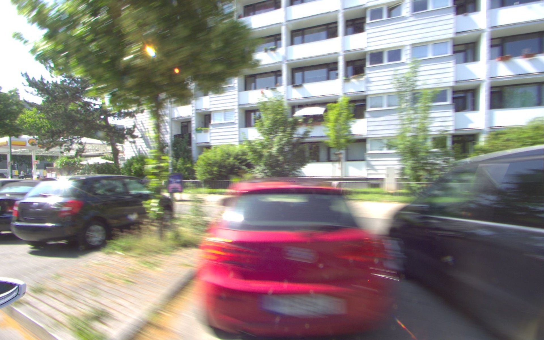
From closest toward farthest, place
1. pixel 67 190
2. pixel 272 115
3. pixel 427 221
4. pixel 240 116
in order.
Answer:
1. pixel 427 221
2. pixel 67 190
3. pixel 272 115
4. pixel 240 116

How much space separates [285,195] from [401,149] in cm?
1310

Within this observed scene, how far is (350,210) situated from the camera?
2.52 m

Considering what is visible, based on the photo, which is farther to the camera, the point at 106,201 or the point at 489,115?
the point at 489,115

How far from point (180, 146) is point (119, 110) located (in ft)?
62.0

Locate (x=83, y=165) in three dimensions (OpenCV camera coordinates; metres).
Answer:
(-17.03, -0.80, 25.10)

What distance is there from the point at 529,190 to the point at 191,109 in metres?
4.84

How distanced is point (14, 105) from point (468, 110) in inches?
895

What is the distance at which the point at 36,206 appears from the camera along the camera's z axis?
533 cm

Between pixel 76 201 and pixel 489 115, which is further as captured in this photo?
pixel 489 115

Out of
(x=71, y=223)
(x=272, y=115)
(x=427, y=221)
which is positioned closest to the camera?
(x=427, y=221)

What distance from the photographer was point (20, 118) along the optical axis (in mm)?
12276

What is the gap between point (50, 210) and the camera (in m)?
5.36

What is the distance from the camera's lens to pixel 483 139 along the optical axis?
1558 cm

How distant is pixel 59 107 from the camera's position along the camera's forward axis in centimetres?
2387

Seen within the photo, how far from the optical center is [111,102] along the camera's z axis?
4.61m

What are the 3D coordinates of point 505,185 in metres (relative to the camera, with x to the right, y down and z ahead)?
(1.96, 0.09, 2.34)

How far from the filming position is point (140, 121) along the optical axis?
95.5ft

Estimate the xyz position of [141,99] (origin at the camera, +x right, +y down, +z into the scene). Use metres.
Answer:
(-2.19, -1.21, 4.66)

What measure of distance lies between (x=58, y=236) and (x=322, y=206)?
515 centimetres

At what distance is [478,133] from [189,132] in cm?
2018

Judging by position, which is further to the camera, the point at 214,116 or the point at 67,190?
the point at 214,116

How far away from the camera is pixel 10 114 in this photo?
11171 mm
